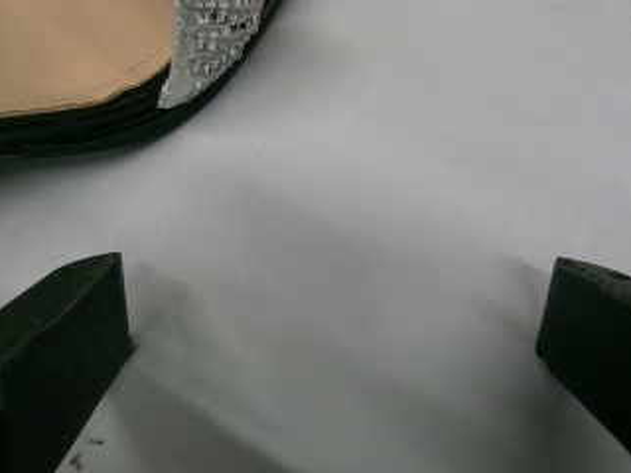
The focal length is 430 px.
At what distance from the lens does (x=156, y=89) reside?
116 mm

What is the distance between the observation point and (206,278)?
0.108 meters

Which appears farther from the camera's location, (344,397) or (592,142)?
(592,142)

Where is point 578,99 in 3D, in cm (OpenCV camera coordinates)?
(8.3, -4.3, 14.0)

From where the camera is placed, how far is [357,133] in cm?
13.0

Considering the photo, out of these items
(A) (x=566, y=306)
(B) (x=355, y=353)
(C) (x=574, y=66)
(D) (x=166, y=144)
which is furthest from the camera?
(C) (x=574, y=66)

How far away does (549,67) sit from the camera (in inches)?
5.71

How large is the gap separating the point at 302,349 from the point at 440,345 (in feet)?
0.109

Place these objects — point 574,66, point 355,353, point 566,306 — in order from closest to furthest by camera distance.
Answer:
point 566,306
point 355,353
point 574,66

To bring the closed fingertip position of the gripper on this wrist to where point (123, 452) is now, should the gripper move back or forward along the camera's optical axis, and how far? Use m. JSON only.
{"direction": "back", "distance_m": 0.022}

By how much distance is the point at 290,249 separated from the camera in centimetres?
11.3

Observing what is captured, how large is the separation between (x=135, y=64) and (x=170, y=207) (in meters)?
0.040

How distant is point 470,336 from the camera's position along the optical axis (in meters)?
0.106

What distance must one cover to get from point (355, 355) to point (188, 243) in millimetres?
52

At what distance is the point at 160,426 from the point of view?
0.307ft

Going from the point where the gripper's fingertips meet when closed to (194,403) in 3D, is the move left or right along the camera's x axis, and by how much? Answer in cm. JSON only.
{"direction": "left", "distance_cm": 3.0}

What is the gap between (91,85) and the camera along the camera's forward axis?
10.9 centimetres

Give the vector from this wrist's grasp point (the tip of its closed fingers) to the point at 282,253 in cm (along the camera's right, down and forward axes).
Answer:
(-1.0, -0.2, 0.0)

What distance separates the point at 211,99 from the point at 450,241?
0.084m

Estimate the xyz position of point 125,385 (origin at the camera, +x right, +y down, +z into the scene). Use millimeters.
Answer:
(-44, 35, 96)

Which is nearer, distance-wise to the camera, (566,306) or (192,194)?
(566,306)

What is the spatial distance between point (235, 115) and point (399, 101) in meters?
0.051

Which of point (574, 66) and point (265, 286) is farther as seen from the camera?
point (574, 66)

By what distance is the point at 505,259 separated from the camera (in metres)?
0.115

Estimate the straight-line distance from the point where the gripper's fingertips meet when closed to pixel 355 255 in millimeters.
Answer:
9

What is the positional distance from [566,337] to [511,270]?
0.034 meters

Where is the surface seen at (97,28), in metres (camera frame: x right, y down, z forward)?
(-0.061, -0.059, 0.116)
